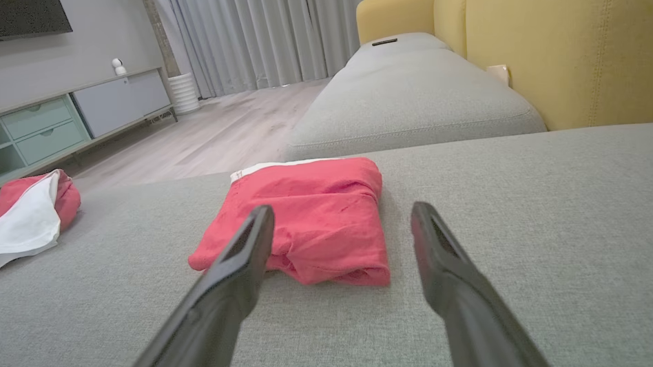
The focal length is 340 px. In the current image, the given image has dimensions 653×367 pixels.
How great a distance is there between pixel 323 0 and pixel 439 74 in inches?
121.43

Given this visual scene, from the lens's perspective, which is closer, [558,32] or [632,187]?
[632,187]

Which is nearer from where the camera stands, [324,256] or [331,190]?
[324,256]

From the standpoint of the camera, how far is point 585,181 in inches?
11.97

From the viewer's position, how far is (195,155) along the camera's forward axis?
80.81 inches

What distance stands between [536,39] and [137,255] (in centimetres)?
83.9

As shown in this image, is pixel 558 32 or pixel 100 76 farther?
pixel 100 76

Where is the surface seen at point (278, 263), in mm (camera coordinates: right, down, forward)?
(-35, 59, 249)

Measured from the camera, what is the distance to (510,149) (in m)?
0.400

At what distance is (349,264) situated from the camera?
0.227 m

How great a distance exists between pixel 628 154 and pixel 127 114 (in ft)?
9.750

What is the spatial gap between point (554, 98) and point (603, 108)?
4.37 inches

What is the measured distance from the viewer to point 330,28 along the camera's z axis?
12.035ft

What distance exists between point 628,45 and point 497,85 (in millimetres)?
312

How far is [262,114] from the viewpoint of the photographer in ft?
9.046

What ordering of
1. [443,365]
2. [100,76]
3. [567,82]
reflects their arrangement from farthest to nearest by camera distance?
[100,76] → [567,82] → [443,365]

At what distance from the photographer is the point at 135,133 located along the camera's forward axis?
10.154 feet

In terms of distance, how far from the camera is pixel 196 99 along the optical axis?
3.556 meters

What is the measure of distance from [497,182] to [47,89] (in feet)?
10.092

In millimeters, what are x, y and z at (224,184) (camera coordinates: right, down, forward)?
(-143, 2, 484)

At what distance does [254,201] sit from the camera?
296mm

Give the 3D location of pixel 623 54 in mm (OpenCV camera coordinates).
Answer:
(465, -204, 503)

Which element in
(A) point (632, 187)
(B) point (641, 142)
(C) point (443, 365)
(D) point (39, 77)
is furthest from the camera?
(D) point (39, 77)
